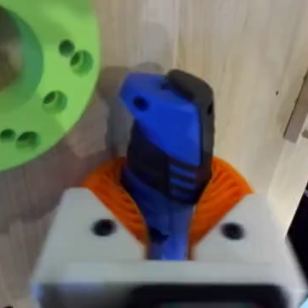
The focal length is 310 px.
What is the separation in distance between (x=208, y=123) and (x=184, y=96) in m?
0.02

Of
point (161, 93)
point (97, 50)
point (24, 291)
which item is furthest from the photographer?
point (24, 291)

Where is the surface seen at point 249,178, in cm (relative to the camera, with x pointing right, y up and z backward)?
(10.3, -2.6, -33.6)

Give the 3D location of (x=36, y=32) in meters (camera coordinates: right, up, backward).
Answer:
(-0.040, 0.041, -0.106)

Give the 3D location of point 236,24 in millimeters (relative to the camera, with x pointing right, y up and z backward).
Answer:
(54, 85, -202)

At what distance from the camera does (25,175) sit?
0.15m

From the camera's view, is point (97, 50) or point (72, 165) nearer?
point (97, 50)

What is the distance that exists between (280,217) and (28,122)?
45.6 cm

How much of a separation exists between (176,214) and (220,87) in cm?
10.2

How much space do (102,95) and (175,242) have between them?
0.09 m

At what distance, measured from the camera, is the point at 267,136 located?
0.32 metres

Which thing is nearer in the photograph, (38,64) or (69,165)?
(38,64)

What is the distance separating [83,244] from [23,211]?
0.06 m

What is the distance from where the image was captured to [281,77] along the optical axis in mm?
276

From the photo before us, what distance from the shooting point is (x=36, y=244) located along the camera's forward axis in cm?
18.1

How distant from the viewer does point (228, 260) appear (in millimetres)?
122

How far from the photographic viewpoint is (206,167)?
0.17 metres

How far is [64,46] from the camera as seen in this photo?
0.12m

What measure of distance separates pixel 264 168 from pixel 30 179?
0.27m

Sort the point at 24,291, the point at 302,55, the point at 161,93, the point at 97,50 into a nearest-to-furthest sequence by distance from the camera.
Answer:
the point at 97,50
the point at 161,93
the point at 24,291
the point at 302,55

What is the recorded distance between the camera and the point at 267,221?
0.441ft

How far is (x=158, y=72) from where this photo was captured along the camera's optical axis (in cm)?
17.9

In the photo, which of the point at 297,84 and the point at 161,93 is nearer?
the point at 161,93
